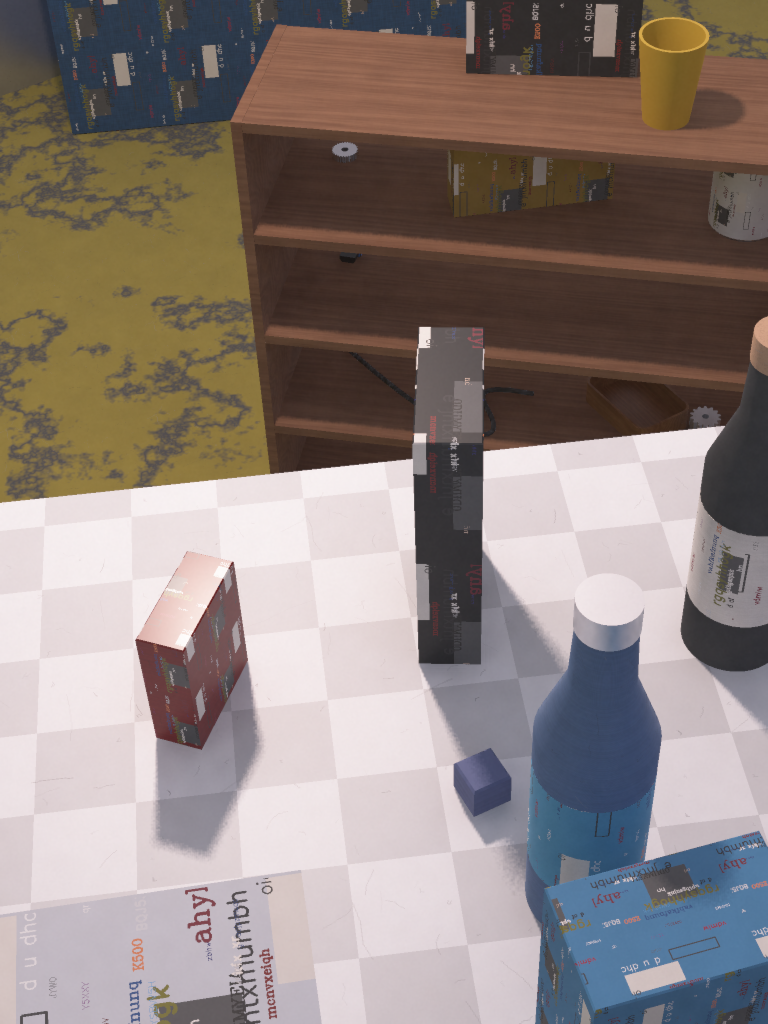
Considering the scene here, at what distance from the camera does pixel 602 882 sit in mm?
696

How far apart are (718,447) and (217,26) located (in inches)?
81.74

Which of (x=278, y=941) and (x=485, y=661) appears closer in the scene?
(x=278, y=941)

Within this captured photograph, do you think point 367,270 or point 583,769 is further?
point 367,270

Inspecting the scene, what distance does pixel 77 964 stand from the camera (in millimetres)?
851

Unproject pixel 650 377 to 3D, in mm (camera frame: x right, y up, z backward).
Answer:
(282, 142, -1750)

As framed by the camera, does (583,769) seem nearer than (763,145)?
Yes

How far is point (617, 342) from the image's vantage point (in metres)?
1.786

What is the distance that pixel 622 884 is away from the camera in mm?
695

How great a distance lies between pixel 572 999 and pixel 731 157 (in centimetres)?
104.7

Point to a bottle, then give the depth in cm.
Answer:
(593, 747), 74.5 cm

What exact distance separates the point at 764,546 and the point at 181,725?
339mm

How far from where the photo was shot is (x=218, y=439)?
7.576 ft

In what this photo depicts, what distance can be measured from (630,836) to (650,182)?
1107mm

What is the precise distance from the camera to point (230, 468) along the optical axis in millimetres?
2267

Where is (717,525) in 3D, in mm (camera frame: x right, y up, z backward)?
(182, -7, -900)

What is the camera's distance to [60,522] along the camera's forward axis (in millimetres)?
1078

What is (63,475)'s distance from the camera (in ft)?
7.442
